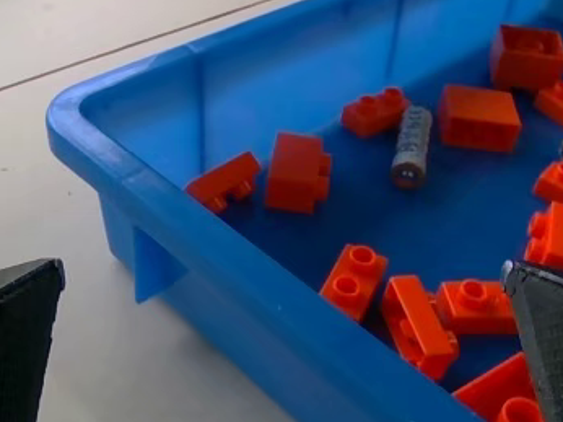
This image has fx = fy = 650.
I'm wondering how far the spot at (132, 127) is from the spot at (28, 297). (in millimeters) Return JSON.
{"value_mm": 127}
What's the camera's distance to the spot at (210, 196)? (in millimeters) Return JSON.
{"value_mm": 229}
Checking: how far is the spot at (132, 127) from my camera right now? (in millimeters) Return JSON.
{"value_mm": 203}
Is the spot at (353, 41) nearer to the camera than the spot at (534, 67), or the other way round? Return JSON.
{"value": "spot at (353, 41)"}
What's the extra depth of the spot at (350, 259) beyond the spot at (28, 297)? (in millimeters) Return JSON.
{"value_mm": 128}
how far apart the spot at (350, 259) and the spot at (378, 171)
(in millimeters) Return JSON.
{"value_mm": 69}
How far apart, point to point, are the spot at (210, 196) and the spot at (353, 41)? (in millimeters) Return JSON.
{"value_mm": 97}
